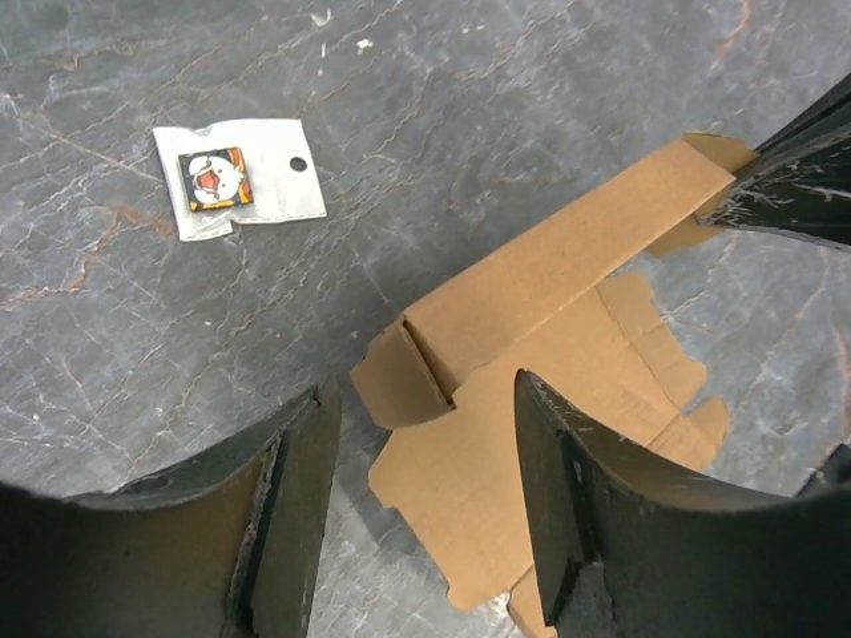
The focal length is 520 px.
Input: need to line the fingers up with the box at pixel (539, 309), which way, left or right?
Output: right
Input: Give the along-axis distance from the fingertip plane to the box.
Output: approximately 0.9cm
